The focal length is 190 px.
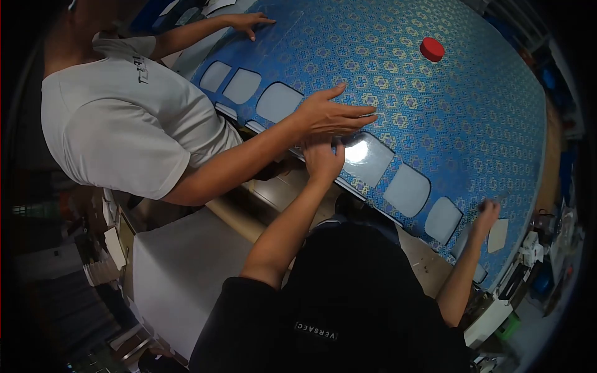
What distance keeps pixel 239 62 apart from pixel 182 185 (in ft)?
1.677

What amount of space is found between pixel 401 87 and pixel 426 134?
158 mm

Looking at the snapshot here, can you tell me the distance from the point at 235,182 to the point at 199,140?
190mm

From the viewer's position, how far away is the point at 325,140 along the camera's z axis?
47.6cm

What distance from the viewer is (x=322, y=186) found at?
0.461m

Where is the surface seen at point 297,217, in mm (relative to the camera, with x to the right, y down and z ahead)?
(-4, 73, 407)

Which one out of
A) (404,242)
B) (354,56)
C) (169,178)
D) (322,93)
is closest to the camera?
(169,178)

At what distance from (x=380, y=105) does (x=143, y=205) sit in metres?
2.021

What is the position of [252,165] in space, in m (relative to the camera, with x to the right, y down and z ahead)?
(-0.089, -0.035, 0.361)

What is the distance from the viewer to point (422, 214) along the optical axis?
45.8 cm

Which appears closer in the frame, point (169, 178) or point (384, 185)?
point (169, 178)

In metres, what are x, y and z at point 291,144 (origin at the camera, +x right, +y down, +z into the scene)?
(-0.015, -0.079, 0.374)

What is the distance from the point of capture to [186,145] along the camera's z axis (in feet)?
1.324

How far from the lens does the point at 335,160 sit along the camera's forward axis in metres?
0.466

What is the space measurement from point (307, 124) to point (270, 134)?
2.96 inches

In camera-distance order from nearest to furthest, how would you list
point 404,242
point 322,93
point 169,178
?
point 169,178
point 322,93
point 404,242

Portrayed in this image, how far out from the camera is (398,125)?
18.39 inches

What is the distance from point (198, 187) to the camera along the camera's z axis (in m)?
0.313

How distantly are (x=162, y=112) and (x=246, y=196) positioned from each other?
4.134 ft

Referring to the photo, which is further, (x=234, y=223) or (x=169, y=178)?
(x=234, y=223)

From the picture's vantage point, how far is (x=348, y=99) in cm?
49.3

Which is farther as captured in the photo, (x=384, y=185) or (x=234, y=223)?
(x=234, y=223)

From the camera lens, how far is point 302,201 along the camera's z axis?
1.455 feet
